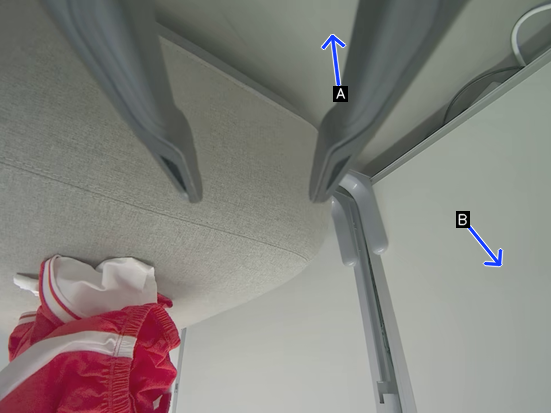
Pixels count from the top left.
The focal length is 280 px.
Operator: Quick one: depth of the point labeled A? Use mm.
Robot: About 469 mm.
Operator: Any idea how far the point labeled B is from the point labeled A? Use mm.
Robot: Estimated: 428 mm.
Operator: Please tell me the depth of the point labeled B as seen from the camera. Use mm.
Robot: Maybe 421 mm.
